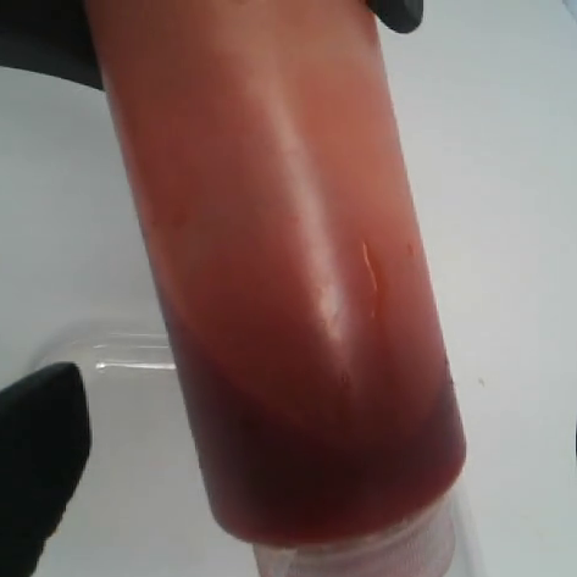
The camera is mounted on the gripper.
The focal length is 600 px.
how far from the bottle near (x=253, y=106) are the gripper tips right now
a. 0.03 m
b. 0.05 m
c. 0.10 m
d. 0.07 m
d. 0.07 m
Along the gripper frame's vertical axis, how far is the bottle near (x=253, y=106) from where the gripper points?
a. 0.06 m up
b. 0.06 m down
a. 0.06 m up
